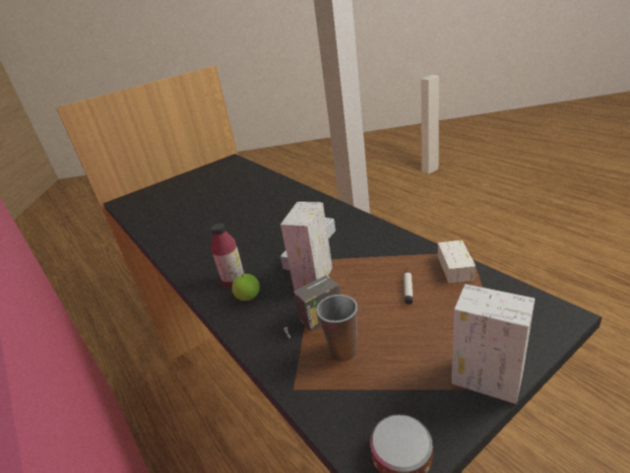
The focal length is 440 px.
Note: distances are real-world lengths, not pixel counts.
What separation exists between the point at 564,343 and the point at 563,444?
35.30 inches

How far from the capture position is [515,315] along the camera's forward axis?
601mm

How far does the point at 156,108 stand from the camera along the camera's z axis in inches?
61.09

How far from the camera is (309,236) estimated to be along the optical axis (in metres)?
0.878

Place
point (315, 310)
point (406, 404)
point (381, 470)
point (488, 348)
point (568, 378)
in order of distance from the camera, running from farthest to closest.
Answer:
1. point (568, 378)
2. point (315, 310)
3. point (406, 404)
4. point (488, 348)
5. point (381, 470)

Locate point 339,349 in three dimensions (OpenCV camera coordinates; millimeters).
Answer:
(42, 197, 763)

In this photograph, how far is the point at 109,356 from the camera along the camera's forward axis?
6.729ft

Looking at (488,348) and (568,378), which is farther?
(568,378)

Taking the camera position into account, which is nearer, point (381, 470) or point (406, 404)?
point (381, 470)

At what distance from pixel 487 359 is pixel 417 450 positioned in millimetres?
169

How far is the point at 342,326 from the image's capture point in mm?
727

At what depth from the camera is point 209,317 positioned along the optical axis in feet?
3.083

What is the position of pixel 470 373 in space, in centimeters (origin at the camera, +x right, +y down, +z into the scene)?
(24.2, 21.4, 68.0)

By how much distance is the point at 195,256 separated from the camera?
115.9 cm

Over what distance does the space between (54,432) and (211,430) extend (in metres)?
1.252

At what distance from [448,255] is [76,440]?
2.431 feet

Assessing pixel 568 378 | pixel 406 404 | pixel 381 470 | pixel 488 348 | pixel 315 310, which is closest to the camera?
pixel 381 470

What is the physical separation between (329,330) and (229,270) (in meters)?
0.349

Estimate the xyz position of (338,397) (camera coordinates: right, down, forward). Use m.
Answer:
(0.038, 0.266, 0.722)

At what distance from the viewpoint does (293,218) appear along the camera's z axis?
897 mm

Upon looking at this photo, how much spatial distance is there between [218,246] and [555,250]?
6.368 ft

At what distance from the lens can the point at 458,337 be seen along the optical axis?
0.653 m

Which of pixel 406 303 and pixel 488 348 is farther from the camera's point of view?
pixel 406 303
